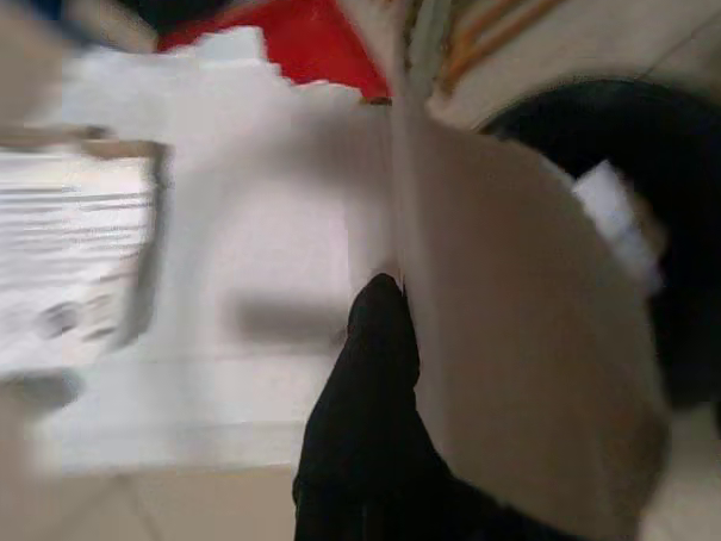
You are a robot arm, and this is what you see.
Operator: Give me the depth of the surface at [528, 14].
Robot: 581 mm.
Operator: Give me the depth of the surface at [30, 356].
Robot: 137 mm.
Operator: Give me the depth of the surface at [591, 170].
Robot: 455 mm.
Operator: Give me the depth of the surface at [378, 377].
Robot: 63 mm.
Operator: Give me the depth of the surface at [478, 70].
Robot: 598 mm.
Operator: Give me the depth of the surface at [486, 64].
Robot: 596 mm.
